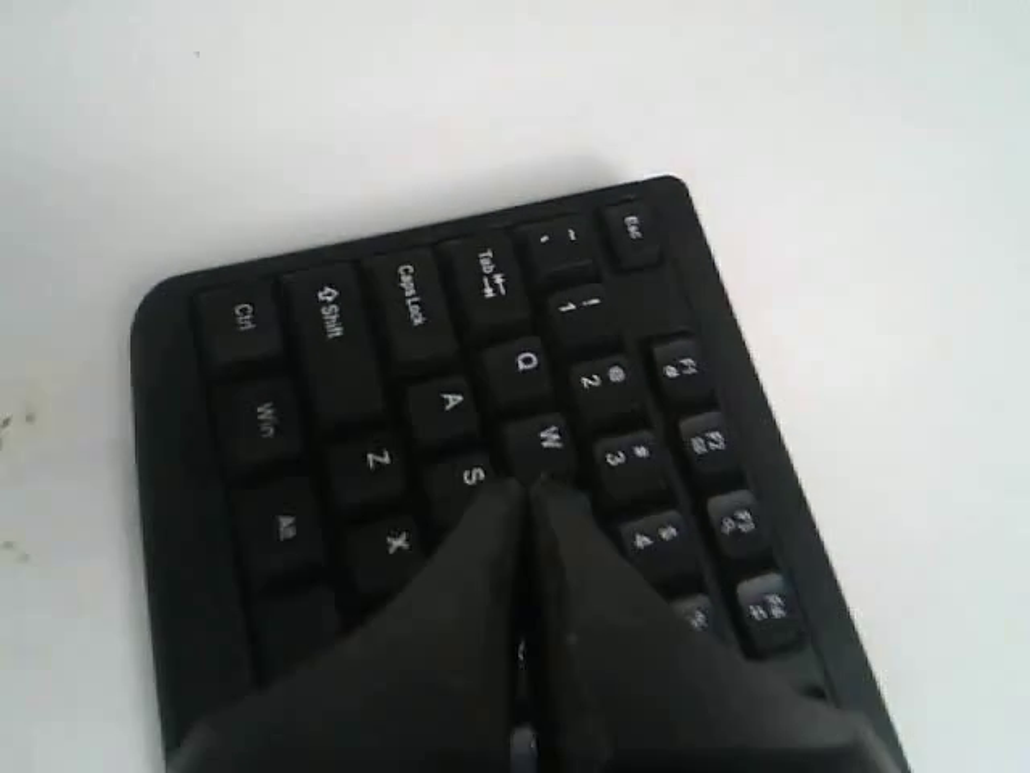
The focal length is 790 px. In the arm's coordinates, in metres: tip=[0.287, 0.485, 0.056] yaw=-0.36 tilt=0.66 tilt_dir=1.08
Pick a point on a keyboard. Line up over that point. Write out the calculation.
Keyboard: at (330, 395)
Where the gripper would land: (482, 585)
Offset right in the picture ≈ -0.036 m
Offset up in the picture ≈ 0.040 m
Picture right, in the arm's axes = (cos(yaw), sin(yaw)) = (cos(-0.36), sin(-0.36)) = (0.936, -0.352)
Picture up, in the arm's axes = (-sin(yaw), cos(yaw)) = (0.352, 0.936)
Move = offset right · picture right + offset up · picture up = -0.036 · (0.936, -0.352) + 0.040 · (0.352, 0.936) = (-0.020, 0.050) m
Goal = tip + move = (0.287, 0.485) + (-0.020, 0.050) = (0.267, 0.535) m
Length of the move = √((-0.020)² + 0.050²) = 0.054 m
Lined up already (within 0.02 m)? 0.054 ≥ 0.02, so no
